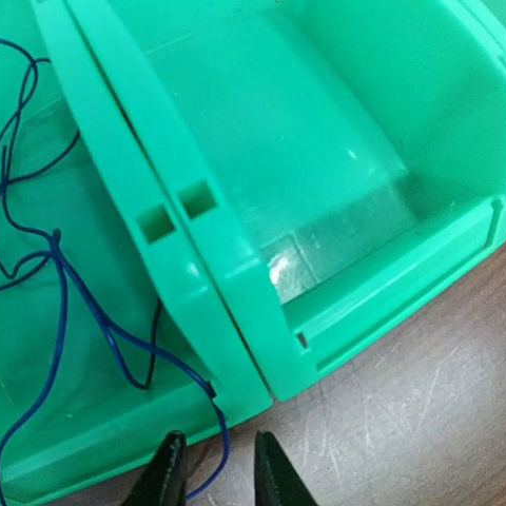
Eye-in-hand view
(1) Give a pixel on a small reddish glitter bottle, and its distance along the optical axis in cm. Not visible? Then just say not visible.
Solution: not visible
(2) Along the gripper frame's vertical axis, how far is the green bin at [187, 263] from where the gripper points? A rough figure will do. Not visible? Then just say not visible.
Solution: up by 6 cm
